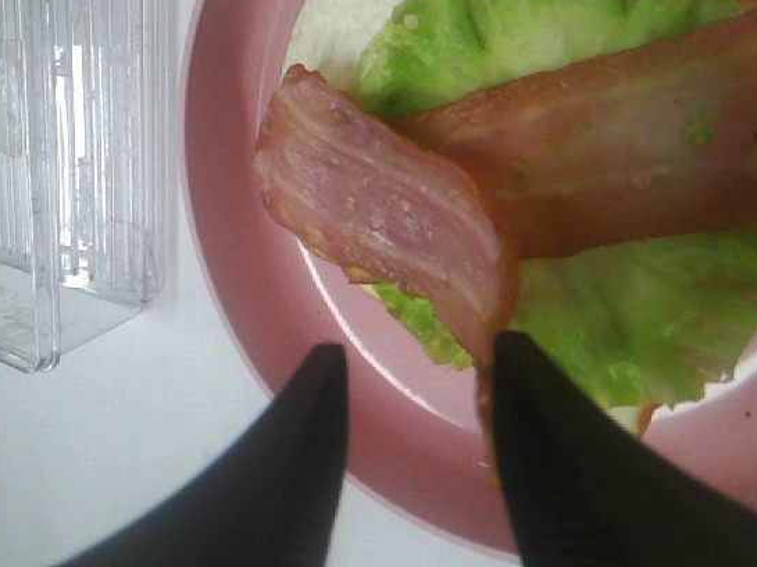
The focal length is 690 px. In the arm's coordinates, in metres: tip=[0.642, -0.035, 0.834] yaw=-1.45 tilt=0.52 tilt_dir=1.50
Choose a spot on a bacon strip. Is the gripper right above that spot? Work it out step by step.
Bacon strip: pixel (377, 204)
Where the gripper would land: (528, 273)
Offset right in the image ≈ -0.041 m
Offset up in the image ≈ 0.014 m
Image right, in the arm's axes = (cos(yaw), sin(yaw)) = (cos(-1.45), sin(-1.45)) = (0.121, -0.993)
Image up, in the arm's axes = (-sin(yaw), cos(yaw)) = (0.993, 0.121)
Move = offset right * image right + offset up * image up = -0.041 * (0.121, -0.993) + 0.014 * (0.993, 0.121) = (0.009, 0.042) m
Goal = tip + move = (0.642, -0.035) + (0.009, 0.042) = (0.651, 0.007) m
Length of the move = sqrt(0.009^2 + 0.042^2) = 0.043 m
Lined up (within 0.02 m)? 0.043 >= 0.02, so no
